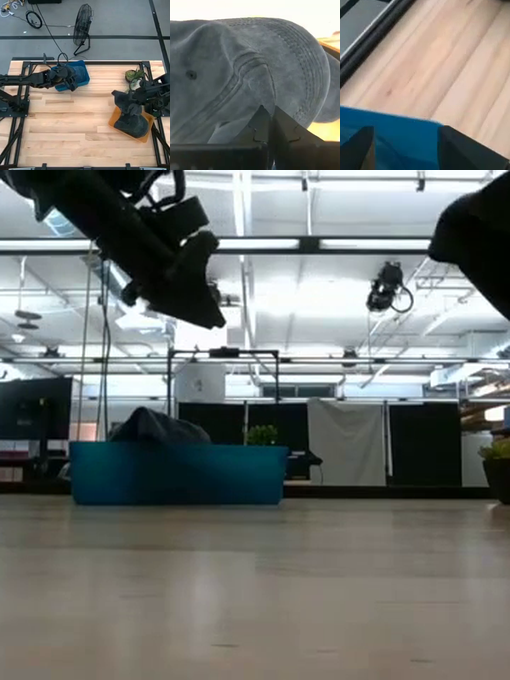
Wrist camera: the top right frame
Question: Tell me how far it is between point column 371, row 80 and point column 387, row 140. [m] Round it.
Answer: 0.11 m

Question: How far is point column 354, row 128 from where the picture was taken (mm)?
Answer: 299 mm

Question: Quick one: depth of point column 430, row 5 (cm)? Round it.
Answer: 48 cm

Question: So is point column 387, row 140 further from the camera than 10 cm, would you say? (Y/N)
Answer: Y

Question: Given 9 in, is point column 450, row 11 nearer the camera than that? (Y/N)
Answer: N

